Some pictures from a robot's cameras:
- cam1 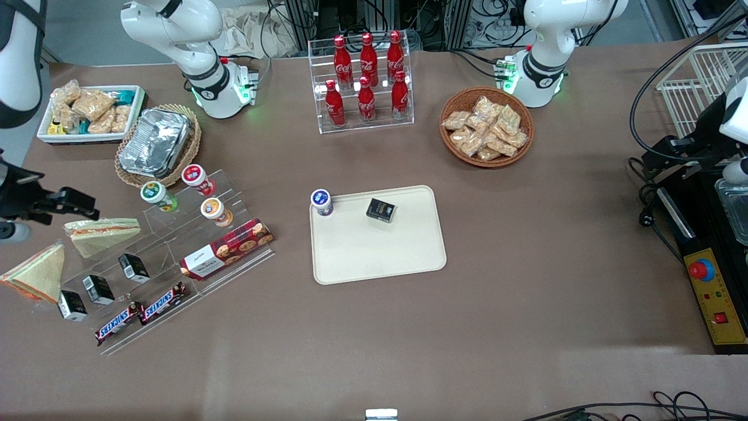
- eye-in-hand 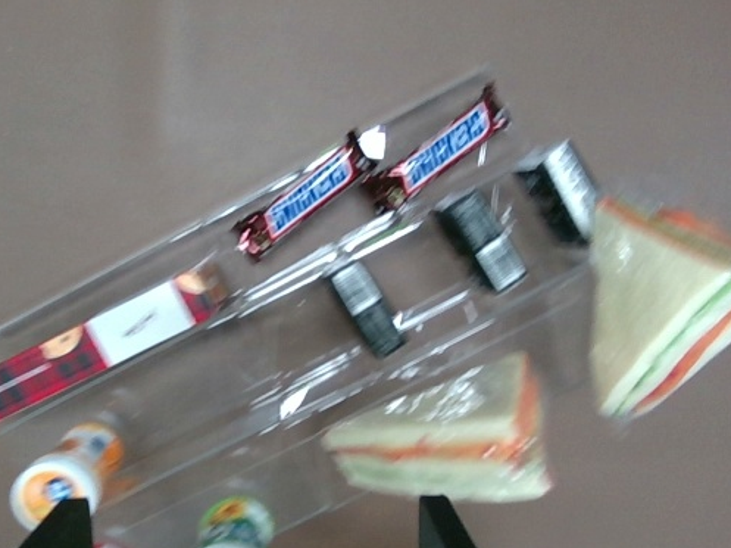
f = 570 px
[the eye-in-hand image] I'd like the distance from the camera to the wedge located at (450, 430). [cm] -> 32.9 centimeters
